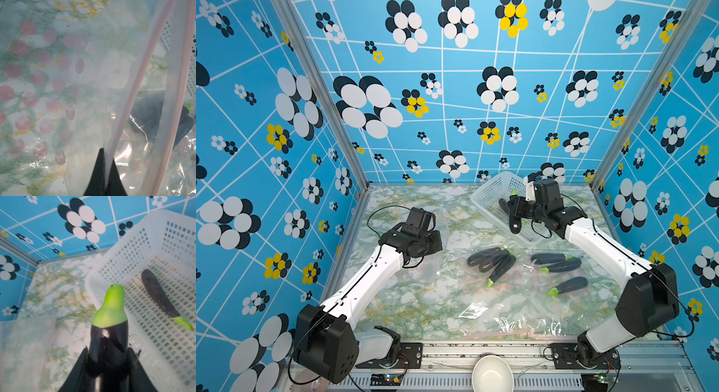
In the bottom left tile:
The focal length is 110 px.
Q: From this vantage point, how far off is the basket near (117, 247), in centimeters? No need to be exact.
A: Roughly 29 centimeters.
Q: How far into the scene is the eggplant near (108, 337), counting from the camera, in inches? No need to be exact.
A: Maybe 3 inches.
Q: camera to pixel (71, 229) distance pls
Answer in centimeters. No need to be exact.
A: That's 44 centimeters.
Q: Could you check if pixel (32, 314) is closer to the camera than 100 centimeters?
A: yep
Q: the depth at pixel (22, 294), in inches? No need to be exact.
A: Roughly 27 inches from the viewpoint.
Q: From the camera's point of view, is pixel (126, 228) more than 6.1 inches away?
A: yep
